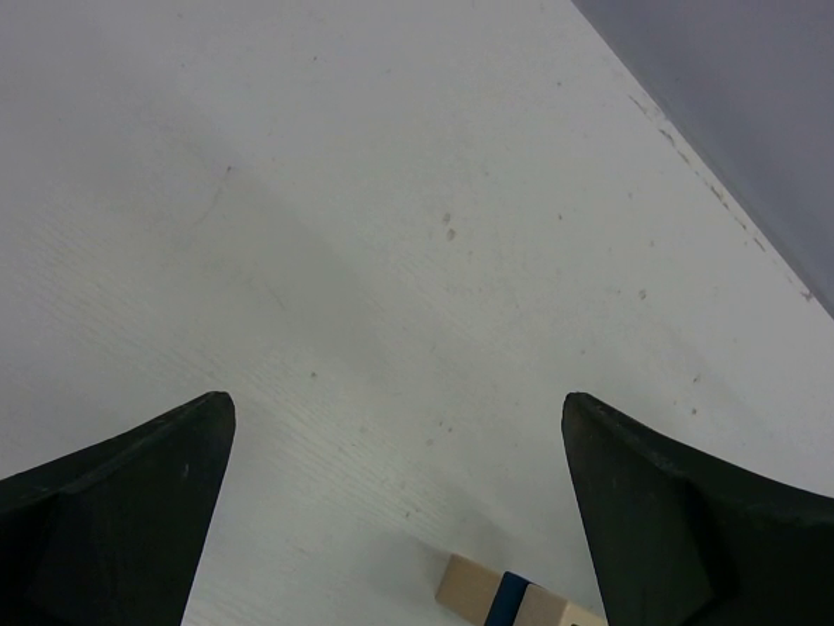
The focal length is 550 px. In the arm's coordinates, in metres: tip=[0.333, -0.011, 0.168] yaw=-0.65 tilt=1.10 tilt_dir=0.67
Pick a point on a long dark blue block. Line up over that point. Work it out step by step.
Long dark blue block: at (512, 590)
Going straight down, the gripper lands at: (263, 444)
Error right in the picture: about 0.124 m
Error up in the picture: about -0.077 m
Picture right, in the arm's axes = (cos(yaw), sin(yaw)) = (cos(-0.65), sin(-0.65)) = (0.796, -0.605)
Picture up, in the arm's axes = (-sin(yaw), cos(yaw)) = (0.605, 0.796)
Move = error right * picture right + error up * picture up = 0.124 * (0.796, -0.605) + (-0.077) * (0.605, 0.796) = (0.052, -0.136) m
Goal = tip + move = (0.333, -0.011) + (0.052, -0.136) = (0.385, -0.147) m
Distance to move = sqrt(0.052^2 + (-0.136)^2) = 0.146 m
Lined up already (within 0.02 m)? 0.146 >= 0.02, so no
